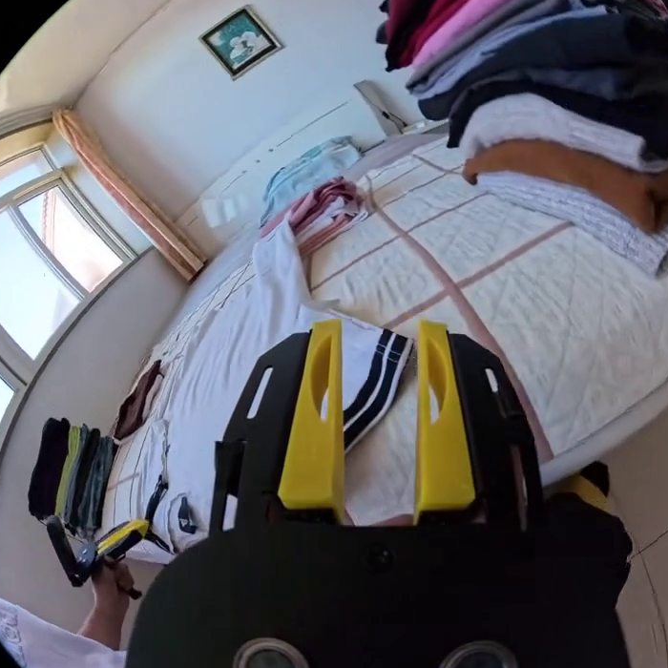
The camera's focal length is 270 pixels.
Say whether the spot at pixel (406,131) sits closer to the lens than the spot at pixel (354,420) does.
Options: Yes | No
No
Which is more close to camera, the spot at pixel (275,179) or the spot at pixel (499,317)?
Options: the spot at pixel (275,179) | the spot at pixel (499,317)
the spot at pixel (499,317)
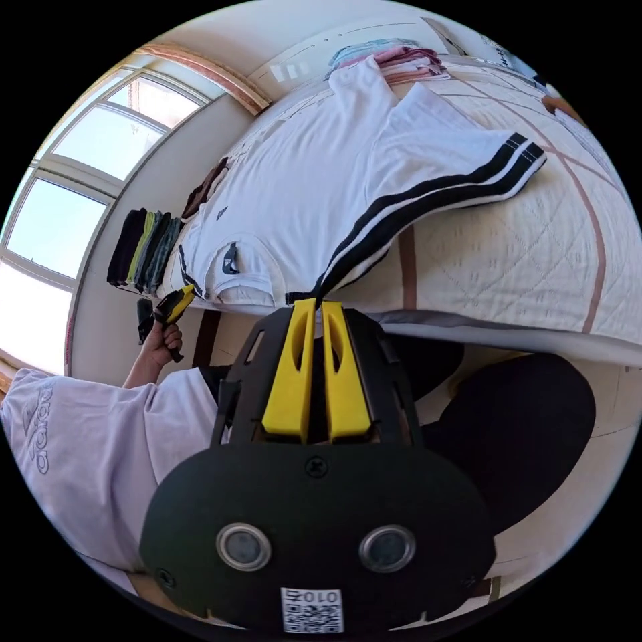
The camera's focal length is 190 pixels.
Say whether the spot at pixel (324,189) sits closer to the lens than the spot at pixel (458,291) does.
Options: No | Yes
No
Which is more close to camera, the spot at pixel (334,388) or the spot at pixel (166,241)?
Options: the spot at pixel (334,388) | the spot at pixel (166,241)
the spot at pixel (334,388)
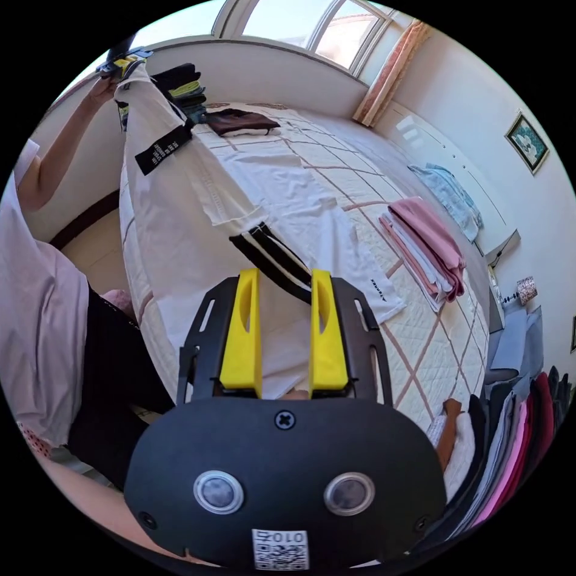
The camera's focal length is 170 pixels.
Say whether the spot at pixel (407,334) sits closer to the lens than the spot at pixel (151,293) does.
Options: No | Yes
No
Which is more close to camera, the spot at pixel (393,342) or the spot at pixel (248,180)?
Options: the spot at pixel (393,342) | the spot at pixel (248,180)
the spot at pixel (393,342)
